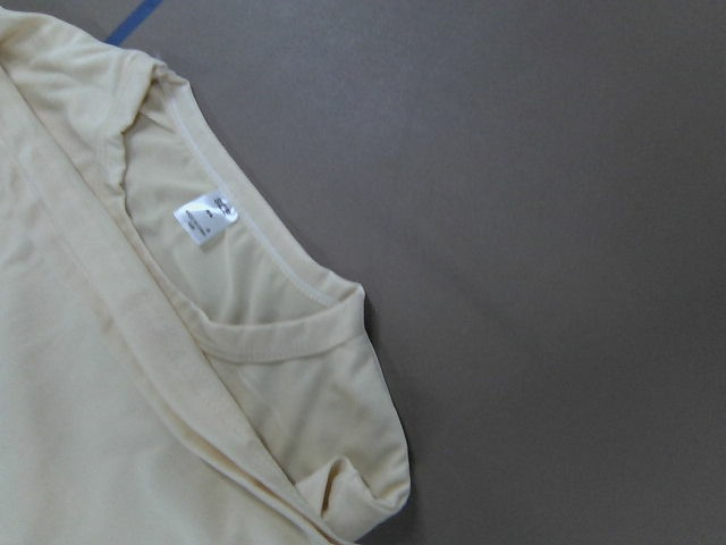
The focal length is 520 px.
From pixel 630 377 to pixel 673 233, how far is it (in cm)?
6.3

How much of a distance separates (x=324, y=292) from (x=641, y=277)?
5.42 inches

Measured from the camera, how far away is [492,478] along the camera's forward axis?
0.221 m

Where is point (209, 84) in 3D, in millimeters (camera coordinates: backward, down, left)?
(-284, -101, 84)

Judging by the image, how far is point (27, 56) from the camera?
0.307 m

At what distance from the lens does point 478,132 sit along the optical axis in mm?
247

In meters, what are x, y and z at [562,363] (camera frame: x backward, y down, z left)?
(-0.222, 0.039, -0.084)

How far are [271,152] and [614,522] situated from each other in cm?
22.6

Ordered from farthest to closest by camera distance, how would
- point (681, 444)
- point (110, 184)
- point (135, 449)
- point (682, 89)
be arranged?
1. point (110, 184)
2. point (135, 449)
3. point (682, 89)
4. point (681, 444)

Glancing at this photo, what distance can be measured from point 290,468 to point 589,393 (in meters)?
0.133

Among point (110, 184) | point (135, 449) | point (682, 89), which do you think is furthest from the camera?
point (110, 184)

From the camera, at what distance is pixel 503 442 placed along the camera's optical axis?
0.222 m

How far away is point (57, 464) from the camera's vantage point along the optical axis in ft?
0.859

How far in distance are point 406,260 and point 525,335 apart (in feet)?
0.204

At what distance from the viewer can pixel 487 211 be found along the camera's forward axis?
9.44 inches

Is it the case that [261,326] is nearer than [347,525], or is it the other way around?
[347,525]

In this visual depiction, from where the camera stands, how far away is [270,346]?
244 mm

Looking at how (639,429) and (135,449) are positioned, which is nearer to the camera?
(639,429)

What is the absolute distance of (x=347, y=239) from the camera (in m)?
0.252

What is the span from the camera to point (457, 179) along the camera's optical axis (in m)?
0.245

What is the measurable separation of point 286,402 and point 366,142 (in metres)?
0.130

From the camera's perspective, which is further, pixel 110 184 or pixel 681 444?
pixel 110 184

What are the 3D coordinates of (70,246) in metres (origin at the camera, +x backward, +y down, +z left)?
(-0.274, -0.012, 0.153)
